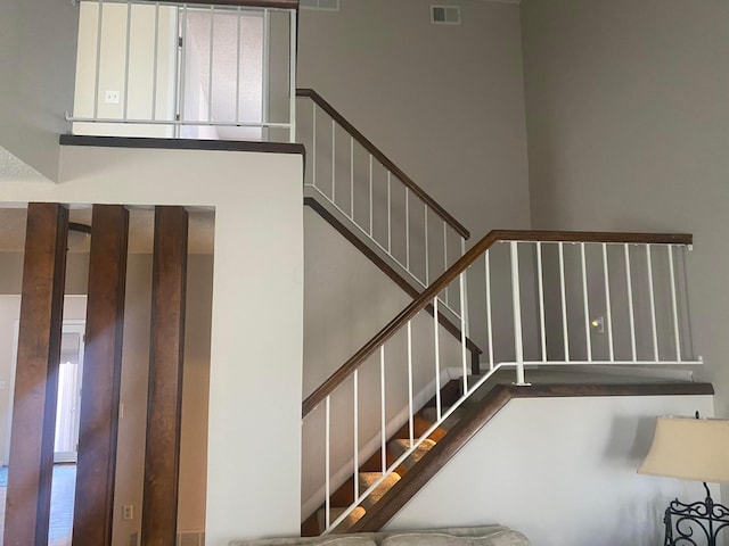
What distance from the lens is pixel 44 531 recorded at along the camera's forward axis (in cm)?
229

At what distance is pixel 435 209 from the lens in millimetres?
4129

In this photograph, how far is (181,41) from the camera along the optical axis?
3213mm

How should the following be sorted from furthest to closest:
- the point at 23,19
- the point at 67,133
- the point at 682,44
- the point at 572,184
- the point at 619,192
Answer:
1. the point at 572,184
2. the point at 619,192
3. the point at 682,44
4. the point at 67,133
5. the point at 23,19

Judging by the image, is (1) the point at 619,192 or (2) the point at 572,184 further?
(2) the point at 572,184

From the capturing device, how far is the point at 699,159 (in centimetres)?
283

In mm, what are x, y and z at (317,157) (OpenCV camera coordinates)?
(-437, -1068, 4863)

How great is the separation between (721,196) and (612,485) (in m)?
1.55

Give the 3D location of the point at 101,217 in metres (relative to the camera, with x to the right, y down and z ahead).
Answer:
(-1.24, -0.26, 2.48)

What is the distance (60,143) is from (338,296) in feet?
6.39

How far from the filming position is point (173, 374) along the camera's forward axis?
97.0 inches

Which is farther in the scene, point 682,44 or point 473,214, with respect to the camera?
point 473,214

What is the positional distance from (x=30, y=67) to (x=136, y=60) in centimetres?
167

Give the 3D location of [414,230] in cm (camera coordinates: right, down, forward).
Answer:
(46, -40, 494)

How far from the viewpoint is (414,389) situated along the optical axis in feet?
12.2

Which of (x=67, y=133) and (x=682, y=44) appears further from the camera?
(x=682, y=44)

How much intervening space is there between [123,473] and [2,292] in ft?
5.71

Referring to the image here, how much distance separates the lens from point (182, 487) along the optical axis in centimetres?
409

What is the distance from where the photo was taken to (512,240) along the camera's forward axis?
2.69 metres

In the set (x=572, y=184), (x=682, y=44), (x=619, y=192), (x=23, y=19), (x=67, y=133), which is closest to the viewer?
(x=23, y=19)

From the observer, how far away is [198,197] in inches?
99.1

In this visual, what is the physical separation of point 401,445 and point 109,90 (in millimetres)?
3097

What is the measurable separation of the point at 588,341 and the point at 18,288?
4.26 metres
